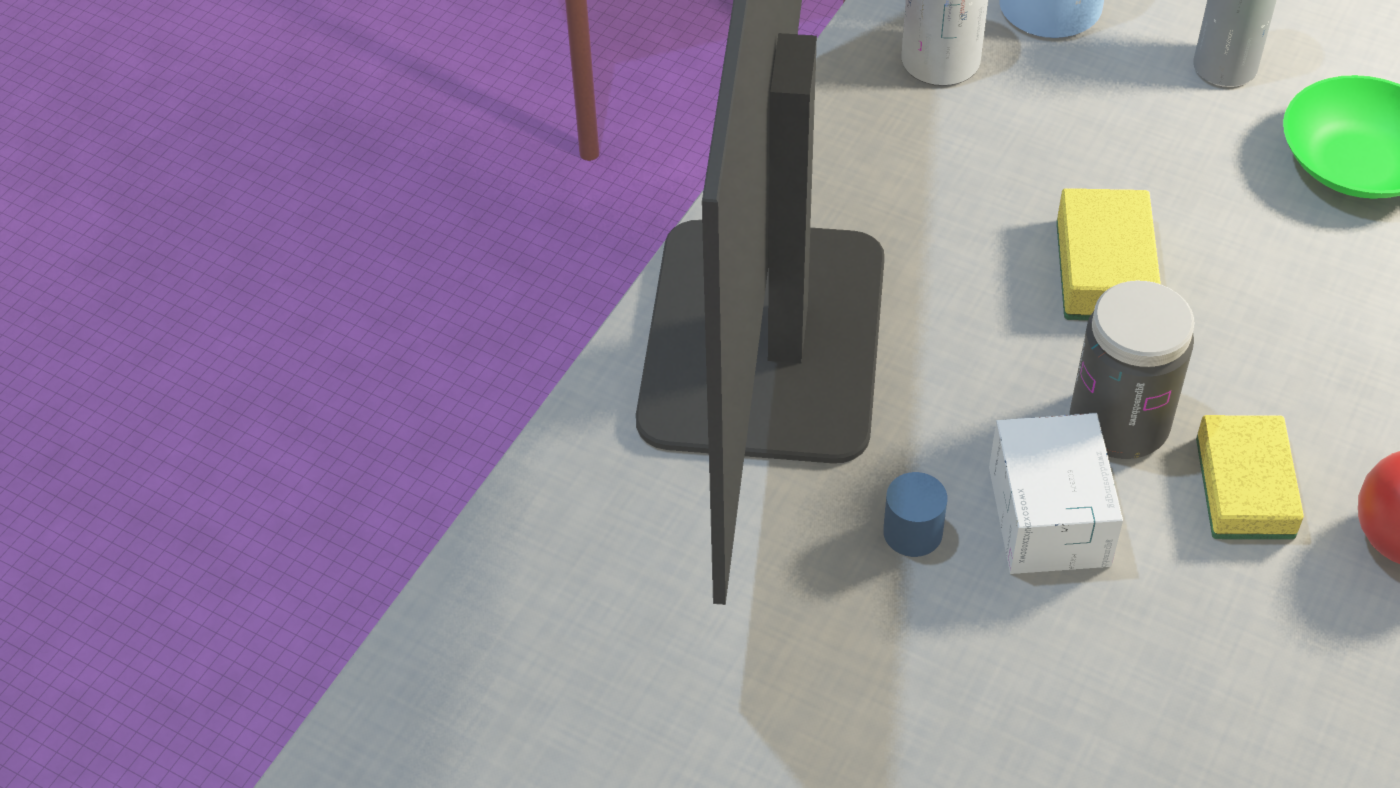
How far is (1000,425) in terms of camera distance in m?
1.392

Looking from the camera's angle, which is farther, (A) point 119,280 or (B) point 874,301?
(A) point 119,280

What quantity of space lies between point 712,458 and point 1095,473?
344 mm

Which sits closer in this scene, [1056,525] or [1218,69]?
[1056,525]

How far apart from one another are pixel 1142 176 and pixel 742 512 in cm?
45.4

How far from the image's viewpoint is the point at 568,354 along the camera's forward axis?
8.491ft

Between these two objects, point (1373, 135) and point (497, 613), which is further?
point (1373, 135)

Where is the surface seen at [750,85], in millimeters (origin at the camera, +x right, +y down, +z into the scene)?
(28, -171, 1124)

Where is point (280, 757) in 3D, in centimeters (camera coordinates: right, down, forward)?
(-27.1, 23.5, 131.0)

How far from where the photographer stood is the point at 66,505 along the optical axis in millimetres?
2458

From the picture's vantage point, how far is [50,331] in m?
2.629

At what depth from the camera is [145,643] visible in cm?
233.6

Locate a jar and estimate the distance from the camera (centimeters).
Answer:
(1134, 366), 136.1 centimeters

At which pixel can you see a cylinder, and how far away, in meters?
[915,514], 1.365 meters

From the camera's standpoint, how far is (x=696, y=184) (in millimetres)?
2768

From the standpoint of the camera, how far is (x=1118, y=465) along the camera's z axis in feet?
4.721

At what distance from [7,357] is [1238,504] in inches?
69.15

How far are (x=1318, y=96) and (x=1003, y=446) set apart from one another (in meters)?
0.470

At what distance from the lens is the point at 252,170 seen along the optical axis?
2801 millimetres
